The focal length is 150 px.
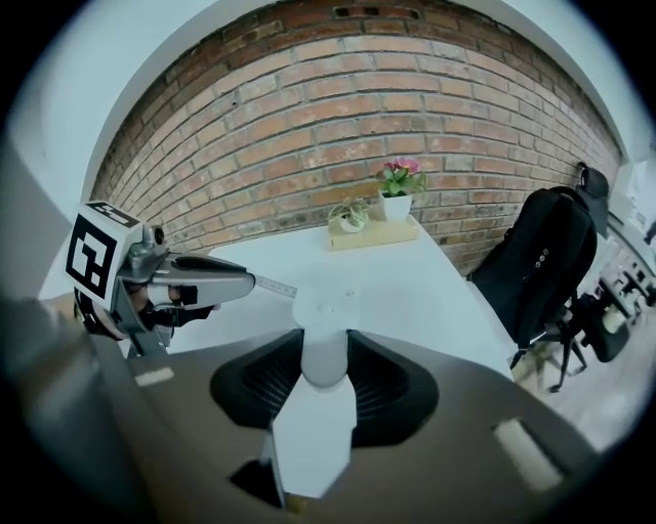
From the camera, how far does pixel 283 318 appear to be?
277mm

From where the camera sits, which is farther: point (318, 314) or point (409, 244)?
point (409, 244)

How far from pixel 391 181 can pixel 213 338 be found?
1.644ft

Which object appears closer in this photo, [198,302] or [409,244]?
[198,302]

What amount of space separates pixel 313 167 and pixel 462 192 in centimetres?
50.2

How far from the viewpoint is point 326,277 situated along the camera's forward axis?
1.102 feet

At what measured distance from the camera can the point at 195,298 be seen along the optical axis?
0.367 feet

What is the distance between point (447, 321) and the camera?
202mm

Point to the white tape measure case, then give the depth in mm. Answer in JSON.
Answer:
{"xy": [324, 306], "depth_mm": 123}

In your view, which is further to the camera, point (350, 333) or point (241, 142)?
point (241, 142)

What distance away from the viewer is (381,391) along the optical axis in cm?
6.8

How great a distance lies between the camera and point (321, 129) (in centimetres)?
33.8

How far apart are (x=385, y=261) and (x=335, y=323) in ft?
0.831

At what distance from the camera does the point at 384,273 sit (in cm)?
30.8

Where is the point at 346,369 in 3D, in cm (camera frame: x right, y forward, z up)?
(1.3, 10.0, -8.4)

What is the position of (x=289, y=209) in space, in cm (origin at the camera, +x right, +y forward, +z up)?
(-13.0, 48.6, 15.6)

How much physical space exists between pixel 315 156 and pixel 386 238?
0.296 m

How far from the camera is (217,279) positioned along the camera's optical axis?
5.01 inches
